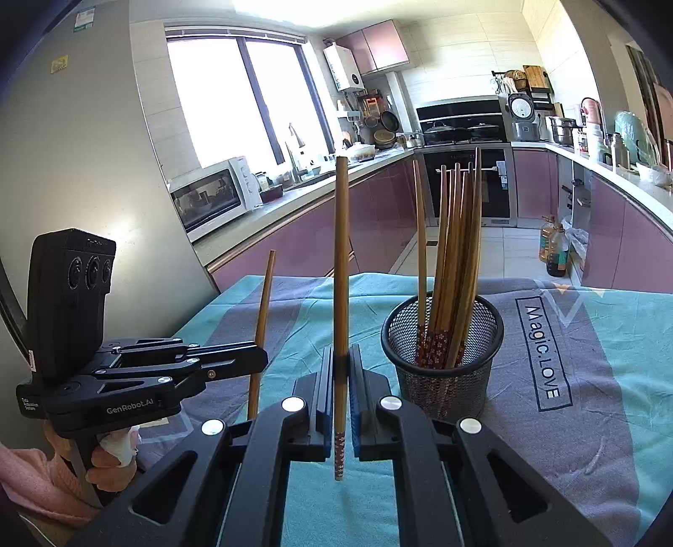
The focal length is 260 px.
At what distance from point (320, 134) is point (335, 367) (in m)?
2.515

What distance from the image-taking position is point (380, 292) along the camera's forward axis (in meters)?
0.373

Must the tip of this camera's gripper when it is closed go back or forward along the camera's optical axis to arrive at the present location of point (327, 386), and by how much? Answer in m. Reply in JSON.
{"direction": "back", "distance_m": 0.039}

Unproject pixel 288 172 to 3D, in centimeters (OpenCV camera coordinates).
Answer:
(-33.2, -77.1, 154.0)

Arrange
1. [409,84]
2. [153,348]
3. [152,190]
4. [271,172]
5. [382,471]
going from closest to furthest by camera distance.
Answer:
1. [153,348]
2. [382,471]
3. [152,190]
4. [271,172]
5. [409,84]

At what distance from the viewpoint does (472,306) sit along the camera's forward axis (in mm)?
177

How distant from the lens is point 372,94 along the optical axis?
2.117 m

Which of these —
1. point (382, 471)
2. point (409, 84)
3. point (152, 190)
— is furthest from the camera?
point (409, 84)

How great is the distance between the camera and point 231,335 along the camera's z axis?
40.0cm

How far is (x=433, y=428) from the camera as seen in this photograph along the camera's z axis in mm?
69

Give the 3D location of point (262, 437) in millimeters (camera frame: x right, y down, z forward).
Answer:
(-22, 41, 62)

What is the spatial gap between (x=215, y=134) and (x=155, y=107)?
523 millimetres

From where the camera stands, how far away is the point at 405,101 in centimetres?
207.3

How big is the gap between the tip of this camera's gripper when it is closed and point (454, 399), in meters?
0.091

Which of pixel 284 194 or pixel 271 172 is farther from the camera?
pixel 271 172

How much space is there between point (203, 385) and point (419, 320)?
16.0 cm

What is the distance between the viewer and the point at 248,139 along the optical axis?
152.6 centimetres

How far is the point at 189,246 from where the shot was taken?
0.540 meters

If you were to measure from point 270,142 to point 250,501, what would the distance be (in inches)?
82.12

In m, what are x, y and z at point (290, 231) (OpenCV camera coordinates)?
(-0.186, -0.227, 0.955)

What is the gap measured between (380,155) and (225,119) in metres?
1.312

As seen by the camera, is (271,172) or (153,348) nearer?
(153,348)

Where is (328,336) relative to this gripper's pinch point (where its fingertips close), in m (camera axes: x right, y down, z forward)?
(-0.016, 0.023, 0.207)

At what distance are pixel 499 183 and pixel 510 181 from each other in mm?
114

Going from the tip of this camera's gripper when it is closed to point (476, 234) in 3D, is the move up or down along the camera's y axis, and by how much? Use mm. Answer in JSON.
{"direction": "up", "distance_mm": 80}

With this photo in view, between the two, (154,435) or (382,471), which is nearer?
(382,471)

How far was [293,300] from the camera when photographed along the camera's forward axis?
422mm
